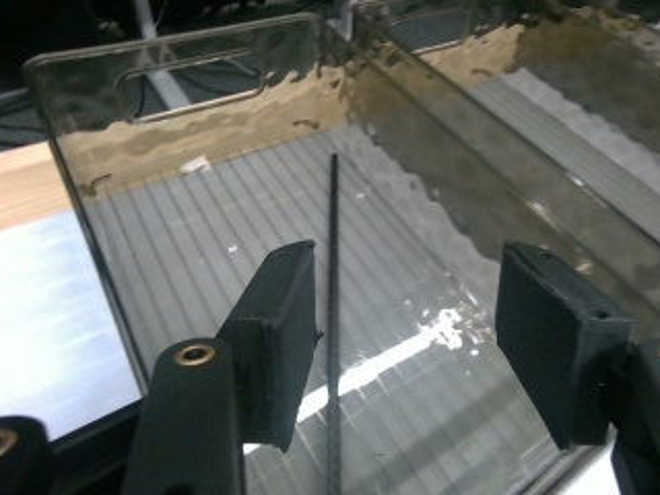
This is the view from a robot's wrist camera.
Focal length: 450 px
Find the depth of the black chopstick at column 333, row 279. around 0.236 m
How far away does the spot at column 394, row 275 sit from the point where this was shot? around 0.239 m
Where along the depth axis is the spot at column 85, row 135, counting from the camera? around 0.251 m
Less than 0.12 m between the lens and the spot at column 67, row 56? no
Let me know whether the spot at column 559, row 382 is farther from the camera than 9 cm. no
